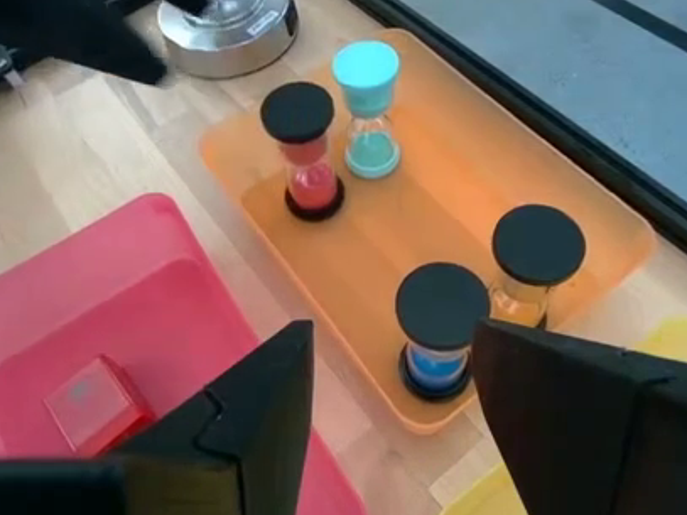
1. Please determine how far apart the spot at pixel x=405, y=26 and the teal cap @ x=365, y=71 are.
0.183m.
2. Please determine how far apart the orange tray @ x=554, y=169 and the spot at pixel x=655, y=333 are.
0.141m.
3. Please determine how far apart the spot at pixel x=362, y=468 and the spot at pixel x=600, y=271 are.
0.209m.
